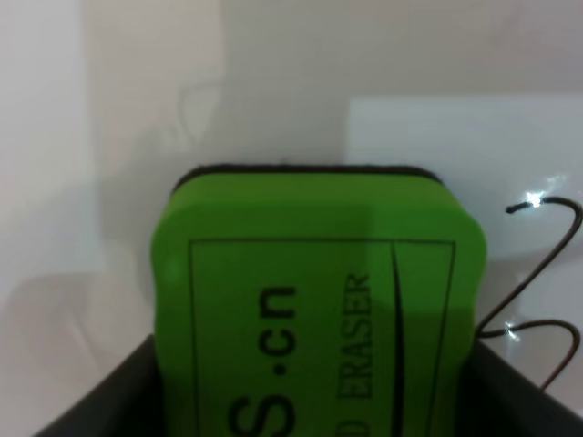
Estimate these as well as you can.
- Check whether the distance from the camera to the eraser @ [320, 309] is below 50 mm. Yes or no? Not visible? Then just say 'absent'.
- No.
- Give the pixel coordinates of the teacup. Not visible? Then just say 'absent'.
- absent
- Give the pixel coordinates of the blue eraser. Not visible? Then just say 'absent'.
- absent
